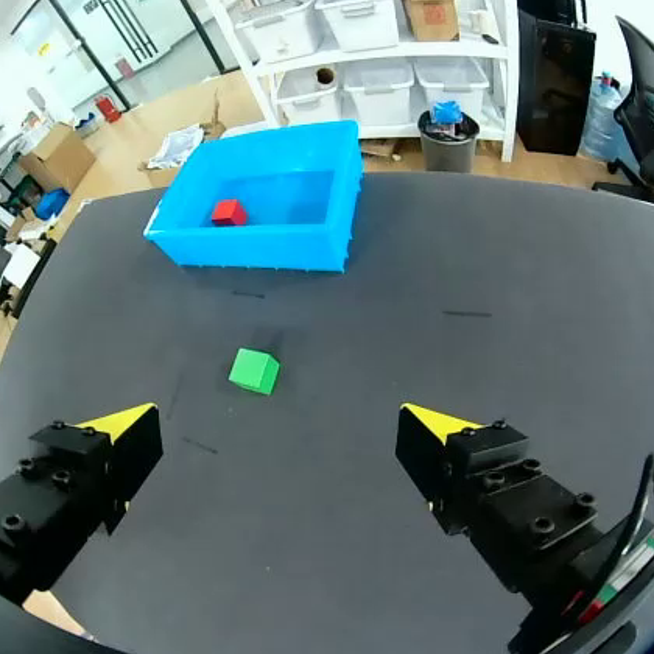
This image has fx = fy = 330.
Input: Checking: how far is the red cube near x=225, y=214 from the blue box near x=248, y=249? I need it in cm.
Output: About 8.0 cm apart.
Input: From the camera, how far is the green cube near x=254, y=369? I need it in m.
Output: 0.266 m.
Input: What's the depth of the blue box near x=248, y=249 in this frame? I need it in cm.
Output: Its depth is about 32.4 cm.
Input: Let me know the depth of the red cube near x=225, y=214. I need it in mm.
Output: Roughly 375 mm.
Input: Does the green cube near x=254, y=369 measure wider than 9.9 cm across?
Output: no
